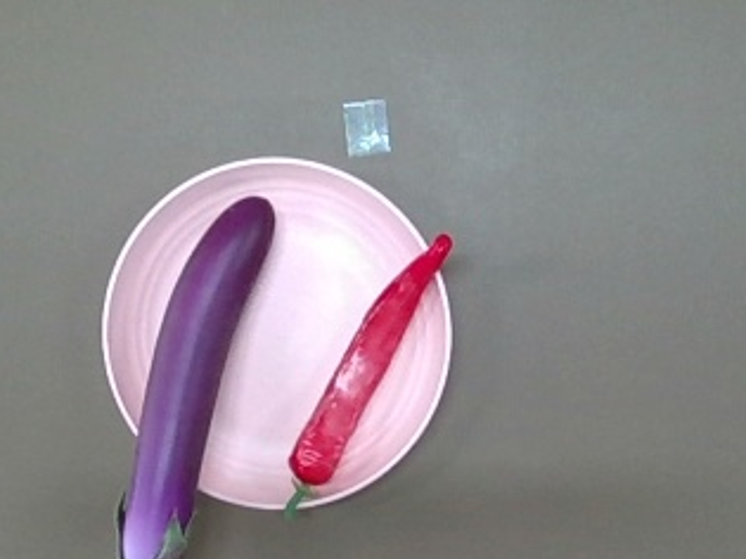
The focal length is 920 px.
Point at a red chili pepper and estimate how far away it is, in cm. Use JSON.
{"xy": [368, 356], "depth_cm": 50.7}
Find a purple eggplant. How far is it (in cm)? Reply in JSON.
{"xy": [209, 297], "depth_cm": 48.8}
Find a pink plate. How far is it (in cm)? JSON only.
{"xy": [342, 245], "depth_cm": 51.8}
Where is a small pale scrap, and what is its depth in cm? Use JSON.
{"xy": [368, 136], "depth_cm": 51.7}
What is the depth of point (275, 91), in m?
0.516
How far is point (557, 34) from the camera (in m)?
0.503
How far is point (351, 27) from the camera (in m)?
0.510
